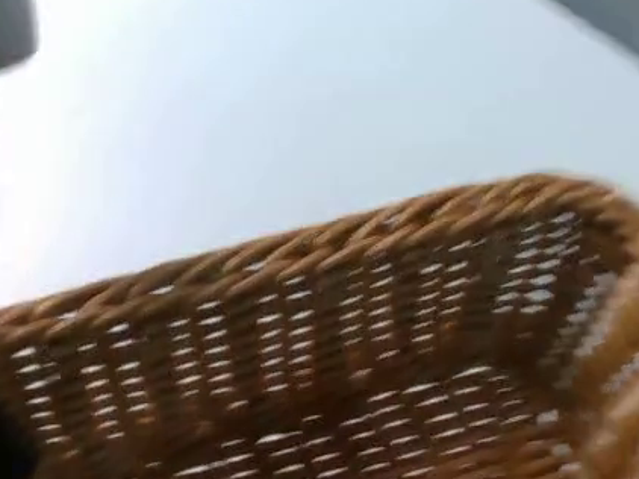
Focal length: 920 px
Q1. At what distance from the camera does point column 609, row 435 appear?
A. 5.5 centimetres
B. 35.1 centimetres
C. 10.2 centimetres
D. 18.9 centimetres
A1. B.

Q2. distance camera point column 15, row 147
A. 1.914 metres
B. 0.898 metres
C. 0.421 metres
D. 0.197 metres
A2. C.

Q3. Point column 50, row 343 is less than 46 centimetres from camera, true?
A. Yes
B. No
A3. A.

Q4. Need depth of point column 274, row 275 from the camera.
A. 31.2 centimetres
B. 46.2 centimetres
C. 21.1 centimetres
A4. A.

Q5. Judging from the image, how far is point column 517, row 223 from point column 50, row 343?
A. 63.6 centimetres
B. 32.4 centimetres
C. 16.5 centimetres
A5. C.

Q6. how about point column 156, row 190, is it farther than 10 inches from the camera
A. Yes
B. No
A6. A.

